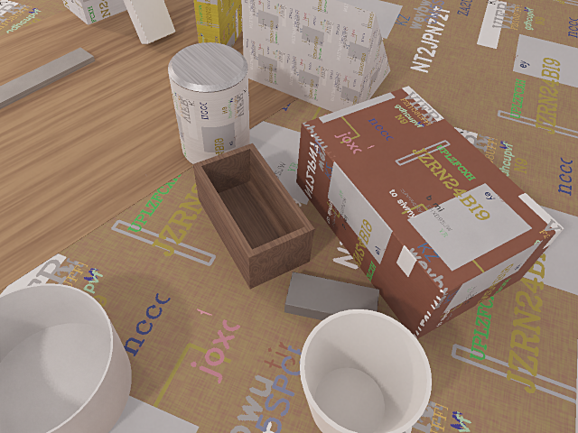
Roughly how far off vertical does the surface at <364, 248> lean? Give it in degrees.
0
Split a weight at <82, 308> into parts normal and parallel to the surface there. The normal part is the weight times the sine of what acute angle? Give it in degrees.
1
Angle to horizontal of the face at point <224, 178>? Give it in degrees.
90
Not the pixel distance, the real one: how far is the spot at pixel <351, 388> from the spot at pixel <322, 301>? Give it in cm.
7.2
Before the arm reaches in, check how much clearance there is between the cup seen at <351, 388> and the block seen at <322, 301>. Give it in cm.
3.1
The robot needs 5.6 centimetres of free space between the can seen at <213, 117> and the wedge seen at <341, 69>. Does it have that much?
yes
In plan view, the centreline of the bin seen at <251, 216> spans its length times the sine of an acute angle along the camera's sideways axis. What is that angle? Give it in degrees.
33
